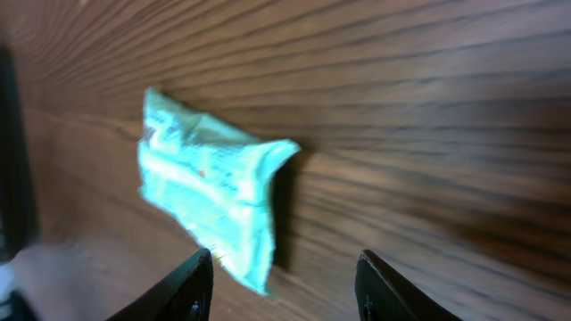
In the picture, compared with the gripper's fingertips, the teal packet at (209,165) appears higher.
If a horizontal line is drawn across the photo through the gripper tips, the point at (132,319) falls below it.
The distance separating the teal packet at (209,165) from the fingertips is 0.072 m.
